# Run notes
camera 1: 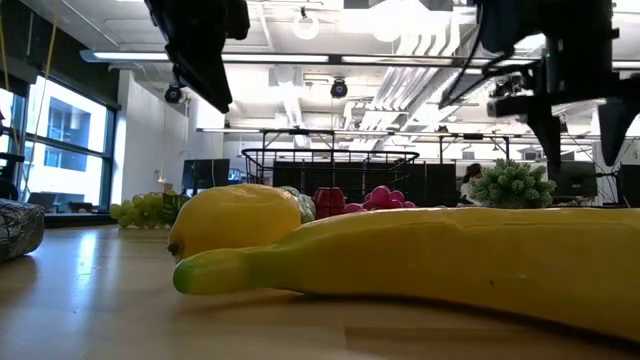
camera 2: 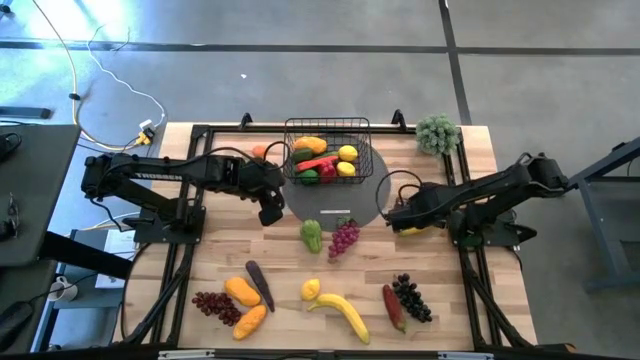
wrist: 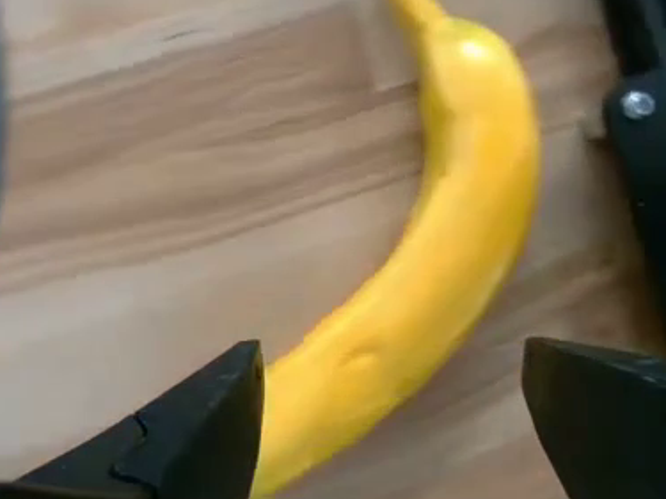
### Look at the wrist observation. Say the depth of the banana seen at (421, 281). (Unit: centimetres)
around 16.7 centimeters

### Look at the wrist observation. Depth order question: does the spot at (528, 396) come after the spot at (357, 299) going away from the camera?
no

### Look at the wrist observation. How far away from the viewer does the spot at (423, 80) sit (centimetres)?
around 18.7 centimeters

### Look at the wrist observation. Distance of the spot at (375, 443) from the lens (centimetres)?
around 20.1 centimeters

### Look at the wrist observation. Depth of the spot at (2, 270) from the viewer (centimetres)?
around 19.2 centimeters

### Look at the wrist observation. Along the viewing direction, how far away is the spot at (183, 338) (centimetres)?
around 19.7 centimeters

